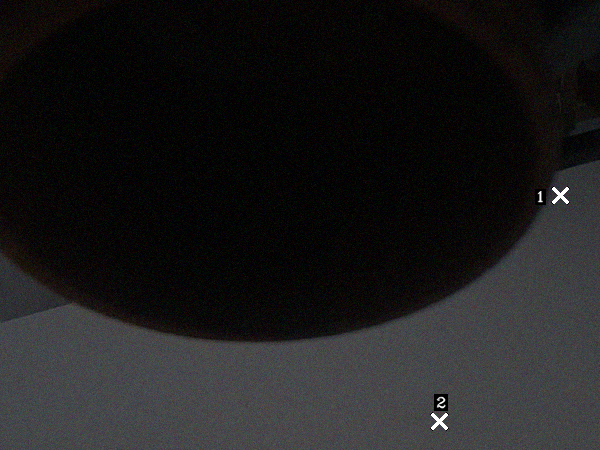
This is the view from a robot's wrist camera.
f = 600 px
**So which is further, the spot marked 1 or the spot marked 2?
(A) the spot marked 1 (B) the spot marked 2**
A

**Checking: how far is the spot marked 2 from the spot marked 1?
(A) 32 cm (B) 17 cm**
A

